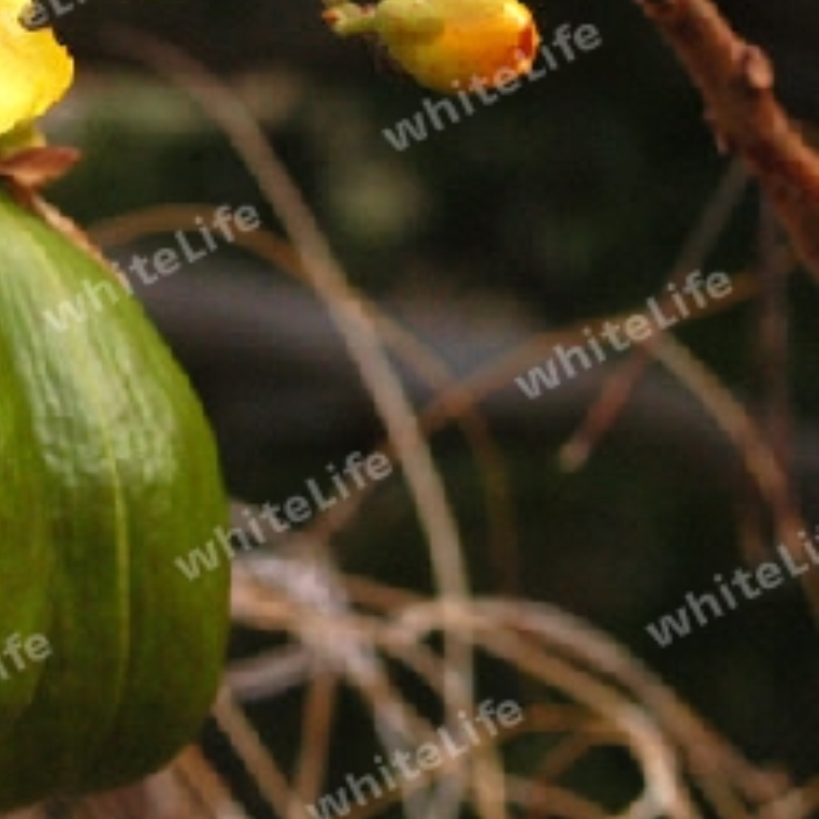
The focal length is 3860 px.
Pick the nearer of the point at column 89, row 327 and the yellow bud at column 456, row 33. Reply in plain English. Between the point at column 89, row 327 and the yellow bud at column 456, row 33, the one more in the foreground is the yellow bud at column 456, row 33.
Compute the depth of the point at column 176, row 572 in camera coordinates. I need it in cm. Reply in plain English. From where the picture was taken, the point at column 176, row 572 is about 45.0cm away.
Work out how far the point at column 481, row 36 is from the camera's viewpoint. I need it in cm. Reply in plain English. The distance from the camera to the point at column 481, row 36 is 39.8cm.
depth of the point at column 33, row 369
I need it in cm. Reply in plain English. The point at column 33, row 369 sits 45.1cm from the camera.
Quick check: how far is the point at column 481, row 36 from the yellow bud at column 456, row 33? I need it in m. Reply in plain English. The straight-line distance between the point at column 481, row 36 and the yellow bud at column 456, row 33 is 0.003m.
